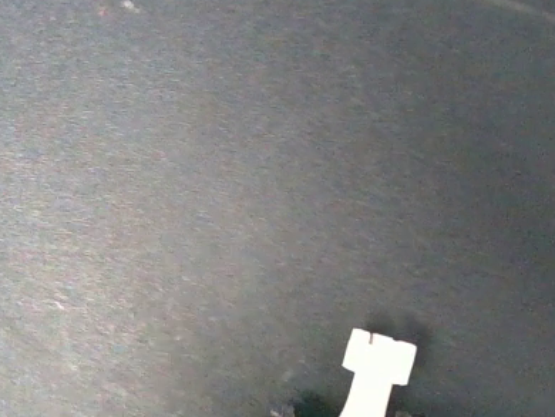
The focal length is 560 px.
The picture puts the surface at column 542, row 4 at a depth of 95 mm.
The picture puts the surface at column 443, row 104 at a depth of 96 mm.
The picture puts the surface at column 365, row 131 at a depth of 97 mm.
